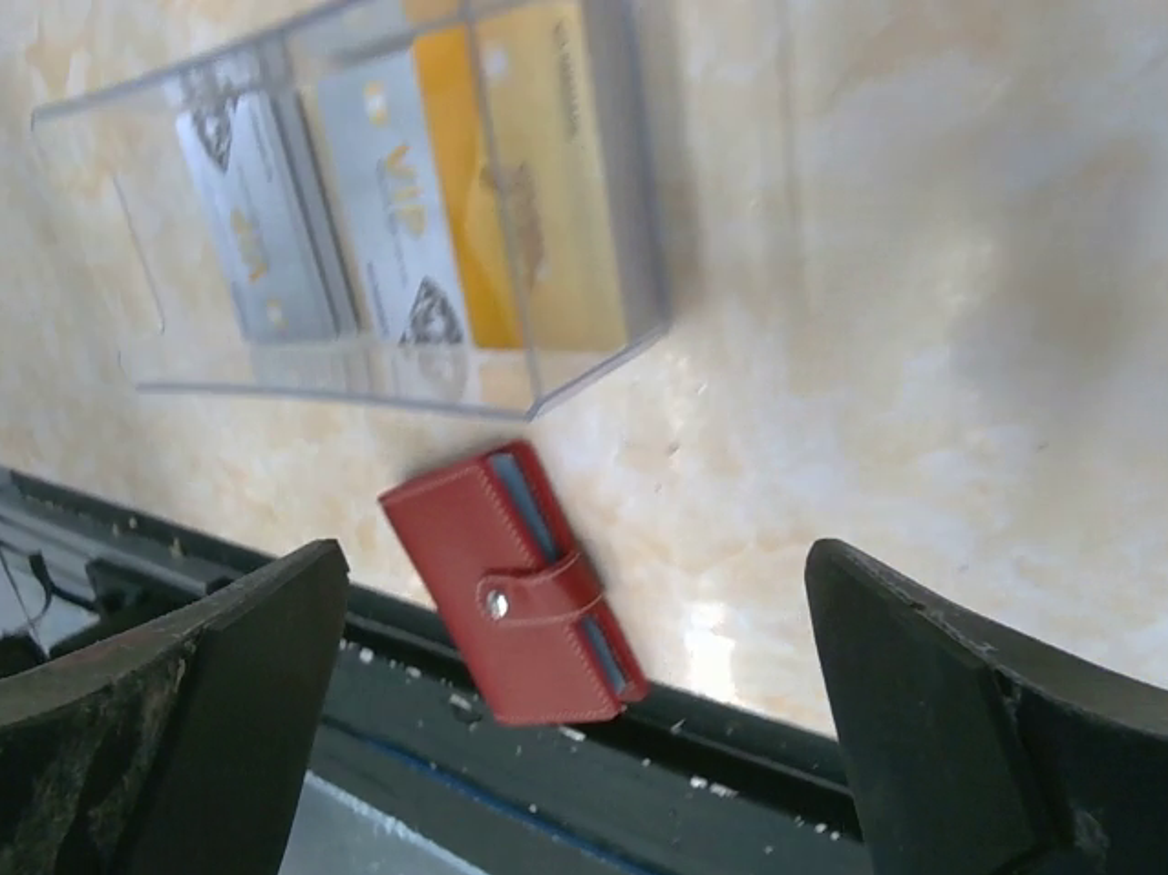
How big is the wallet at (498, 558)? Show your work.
True size ≈ 10.6 cm
Edge pixels: (451, 466), (582, 721)
Size in the image = √((582 - 451)² + (721 - 466)²) = 287 px
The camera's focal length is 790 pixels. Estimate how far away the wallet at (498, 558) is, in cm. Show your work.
Distance = focal length · true size / size in the image = 790 · 10.6 / 287 = 29.2 cm
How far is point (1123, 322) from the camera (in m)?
0.163
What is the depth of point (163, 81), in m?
0.312
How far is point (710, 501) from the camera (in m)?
0.240
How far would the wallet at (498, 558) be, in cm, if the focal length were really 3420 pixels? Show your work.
Distance = focal length · true size / size in the image = 3420 · 10.6 / 287 = 126.3 cm
